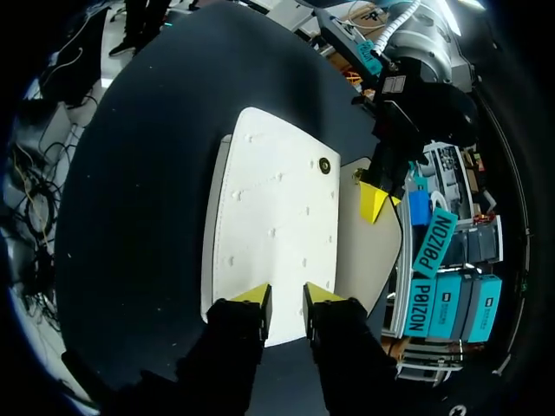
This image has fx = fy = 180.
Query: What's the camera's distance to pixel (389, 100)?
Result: Around 5 inches
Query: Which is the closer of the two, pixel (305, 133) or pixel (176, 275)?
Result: Pixel (176, 275)
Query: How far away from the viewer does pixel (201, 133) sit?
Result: Around 7 inches
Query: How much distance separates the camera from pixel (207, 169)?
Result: Around 7 inches
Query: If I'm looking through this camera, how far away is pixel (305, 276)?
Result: Around 6 inches
